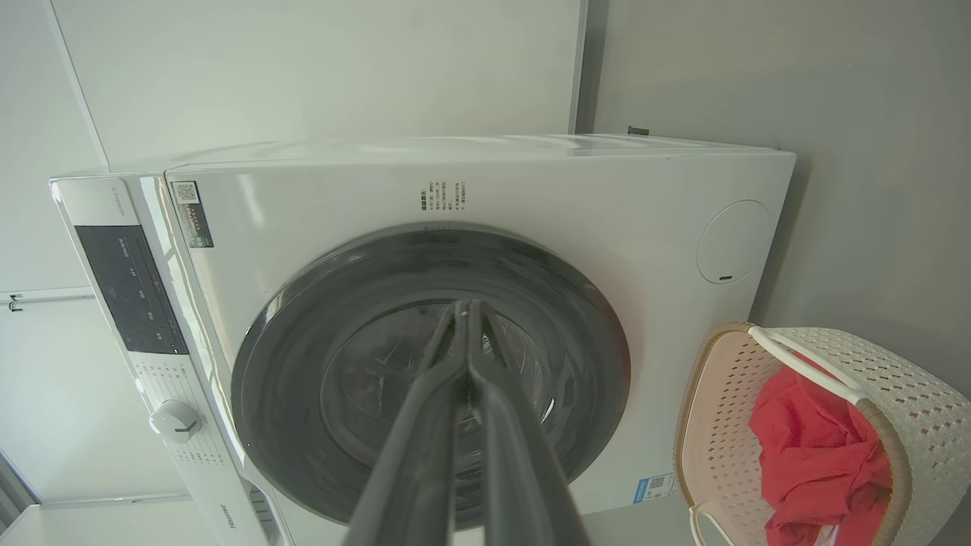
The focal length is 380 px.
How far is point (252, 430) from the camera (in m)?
0.423
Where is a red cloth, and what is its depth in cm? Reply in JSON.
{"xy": [824, 461], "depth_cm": 38.8}
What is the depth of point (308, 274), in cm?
38.0
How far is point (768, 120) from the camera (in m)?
0.513
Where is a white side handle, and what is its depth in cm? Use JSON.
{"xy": [763, 336], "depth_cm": 36.9}
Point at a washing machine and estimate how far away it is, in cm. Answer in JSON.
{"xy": [281, 256], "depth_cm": 39.0}
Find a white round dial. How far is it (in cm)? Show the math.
Position in the image: (177, 423)
Edge pixels: (159, 406), (191, 436)
Apparent size = sqrt((191 - 159)**2 + (436 - 406)**2) = 44 px
Real size ~ 5.8 cm
Depth = focal length * real size / apparent size = 380 * 5.8 / 44 = 50.1 cm
